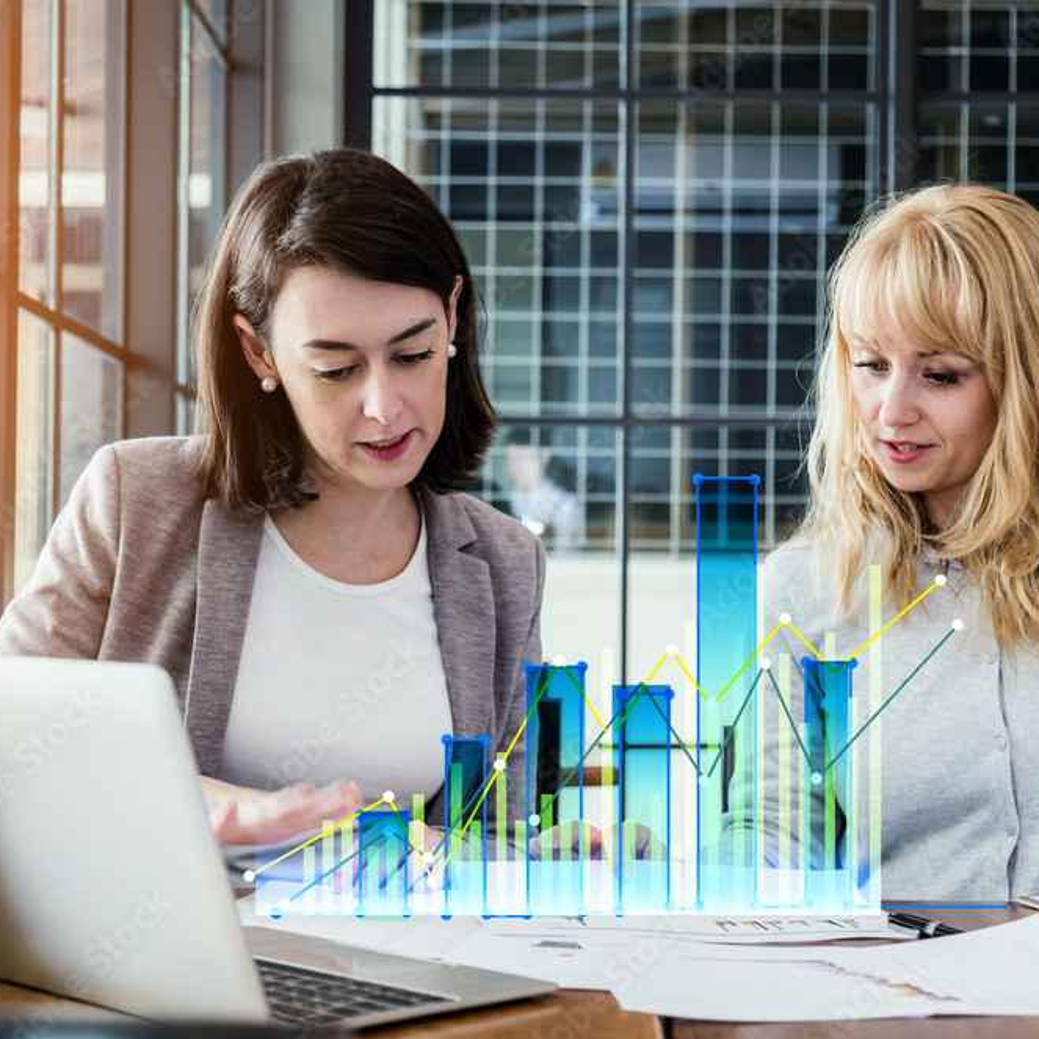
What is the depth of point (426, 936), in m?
1.047
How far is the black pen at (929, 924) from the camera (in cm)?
111.6
